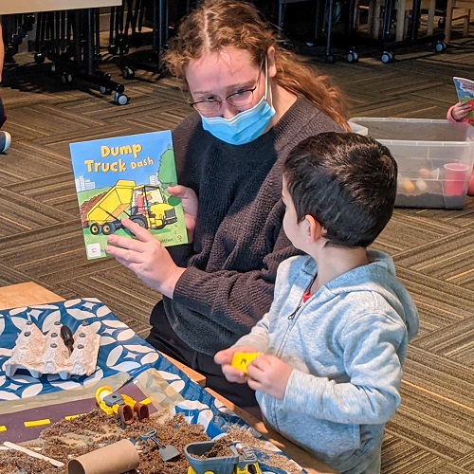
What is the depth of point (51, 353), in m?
1.61
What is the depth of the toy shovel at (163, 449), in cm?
134.3
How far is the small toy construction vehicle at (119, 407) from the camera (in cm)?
146.0
